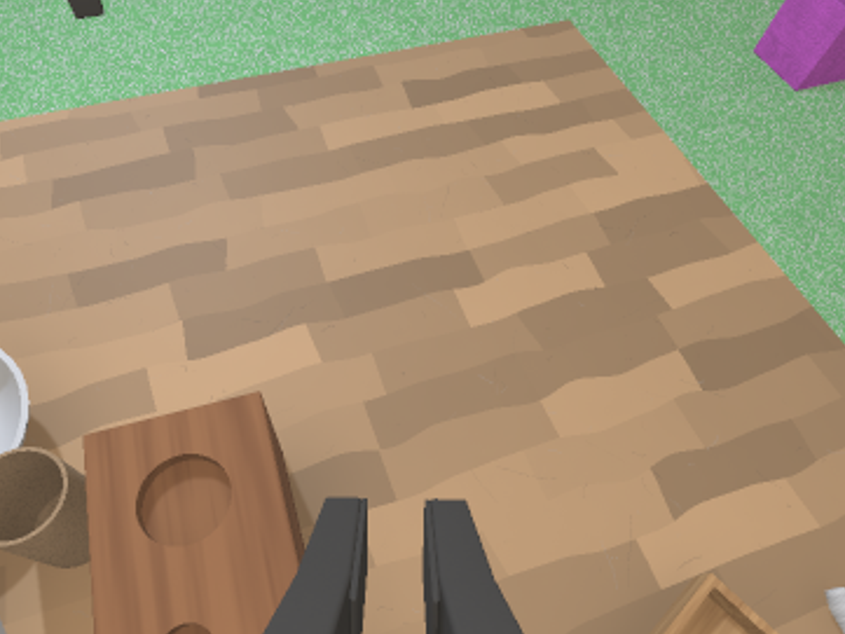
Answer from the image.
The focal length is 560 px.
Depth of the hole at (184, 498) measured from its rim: 0.006 metres
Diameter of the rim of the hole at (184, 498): 0.031 metres
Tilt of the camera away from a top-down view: 34°
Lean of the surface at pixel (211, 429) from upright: 90°
